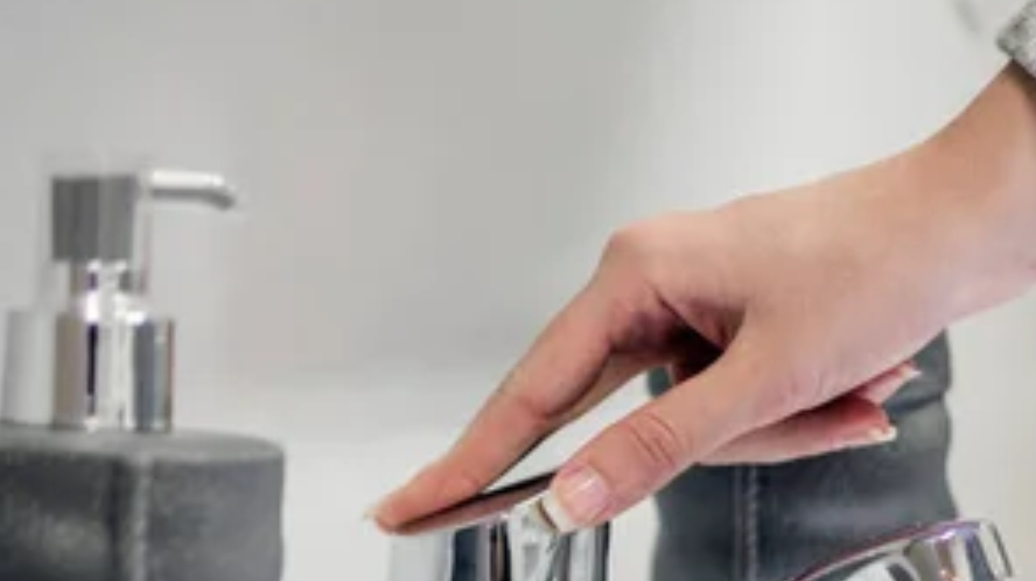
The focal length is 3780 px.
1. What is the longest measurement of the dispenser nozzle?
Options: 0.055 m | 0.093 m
0.055 m
